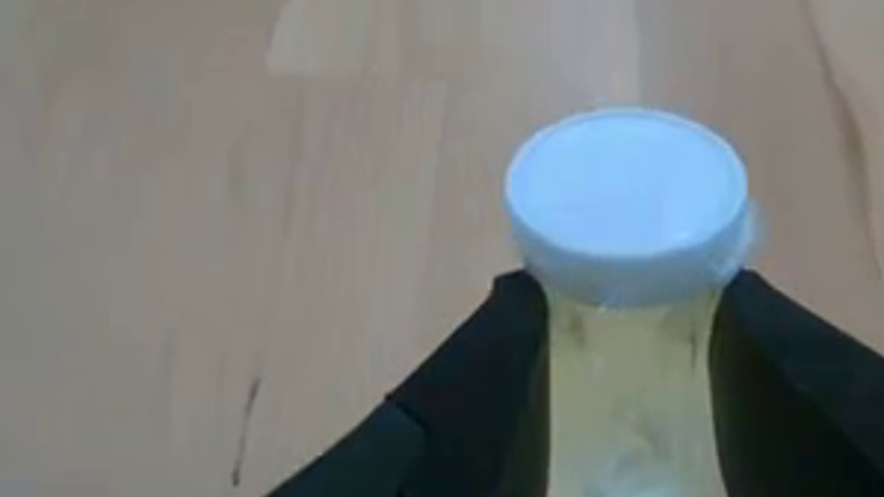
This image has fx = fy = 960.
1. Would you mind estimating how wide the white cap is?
2.6 centimeters
